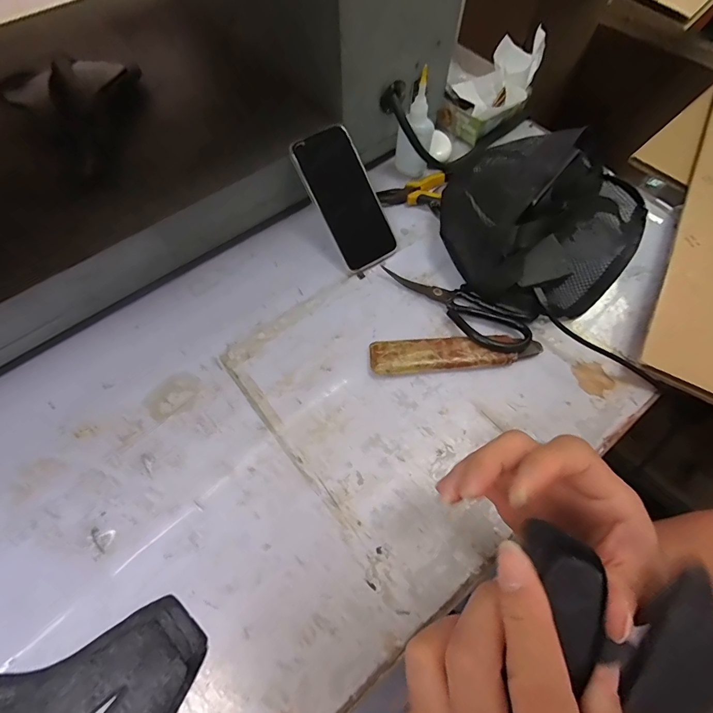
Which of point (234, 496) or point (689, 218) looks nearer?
point (234, 496)

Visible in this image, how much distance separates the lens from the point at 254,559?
0.354 meters

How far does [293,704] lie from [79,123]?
2.115 ft

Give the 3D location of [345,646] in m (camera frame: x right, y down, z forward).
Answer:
(-0.009, 0.243, 0.325)

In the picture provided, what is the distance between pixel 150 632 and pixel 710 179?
2.647ft

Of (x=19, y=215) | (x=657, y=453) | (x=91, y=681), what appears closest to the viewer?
(x=91, y=681)

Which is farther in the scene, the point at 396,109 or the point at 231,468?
the point at 396,109

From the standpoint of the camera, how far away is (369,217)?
48.1 cm

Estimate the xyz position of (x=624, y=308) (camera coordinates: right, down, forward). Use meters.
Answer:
(0.321, -0.057, 0.464)

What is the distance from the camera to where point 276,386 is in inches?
16.80

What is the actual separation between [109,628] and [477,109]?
0.741m

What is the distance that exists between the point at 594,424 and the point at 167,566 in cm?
44.2

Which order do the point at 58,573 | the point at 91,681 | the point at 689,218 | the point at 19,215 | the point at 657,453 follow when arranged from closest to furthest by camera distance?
the point at 91,681
the point at 58,573
the point at 19,215
the point at 689,218
the point at 657,453

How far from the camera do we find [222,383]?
0.427 m

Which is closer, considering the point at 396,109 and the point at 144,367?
the point at 144,367

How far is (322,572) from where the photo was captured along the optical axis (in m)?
0.350

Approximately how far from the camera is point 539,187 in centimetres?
46.7

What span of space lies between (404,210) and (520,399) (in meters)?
0.298

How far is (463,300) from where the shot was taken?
18.12 inches

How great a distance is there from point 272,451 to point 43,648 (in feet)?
0.786

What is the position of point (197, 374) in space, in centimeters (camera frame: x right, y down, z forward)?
(-17.8, 2.0, 43.3)

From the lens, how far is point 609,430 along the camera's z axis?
40.5 cm

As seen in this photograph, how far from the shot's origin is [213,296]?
0.479 meters
